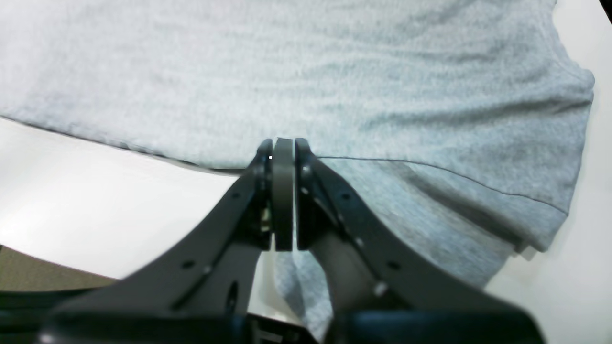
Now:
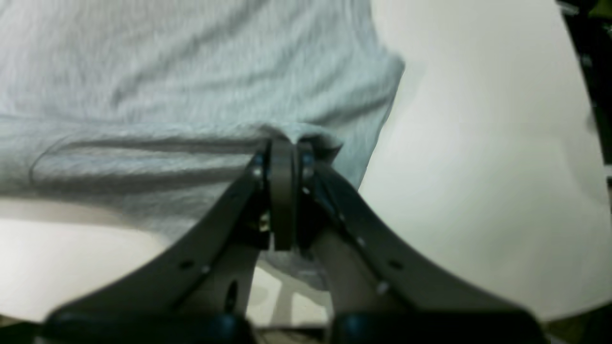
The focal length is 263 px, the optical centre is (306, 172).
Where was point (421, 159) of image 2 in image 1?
[577, 206]
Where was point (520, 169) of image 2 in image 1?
out of view
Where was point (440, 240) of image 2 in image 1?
[597, 296]
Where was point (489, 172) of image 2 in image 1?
out of view
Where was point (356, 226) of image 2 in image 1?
on the gripper
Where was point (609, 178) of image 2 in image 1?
out of view
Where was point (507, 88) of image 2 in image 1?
out of view
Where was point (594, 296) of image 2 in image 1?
out of view
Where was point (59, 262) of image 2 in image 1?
[196, 219]
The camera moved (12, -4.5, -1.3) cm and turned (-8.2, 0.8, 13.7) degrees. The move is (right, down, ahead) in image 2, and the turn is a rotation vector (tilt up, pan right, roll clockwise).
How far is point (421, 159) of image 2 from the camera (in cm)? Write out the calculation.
In image 1: (577, 206)
Lens distortion: small
Without the rotation = (577, 206) rotated by (8.2, -0.8, -13.7) degrees = (568, 104)
Shift in x = 568 - 421 = 147 px
Pixels from centre = 568 - 306 = 262 px
Depth = (focal length * move right - pixels from centre * move ahead) / shift = (263 * 12 - 262 * (-1.3)) / 147 = (3156 - (-340.6)) / 147 = 3496.6 / 147 = 23.8 cm
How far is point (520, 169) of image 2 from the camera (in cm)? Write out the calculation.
In image 1: out of view, so can't triangulate
Estimated depth: about 23.2 cm
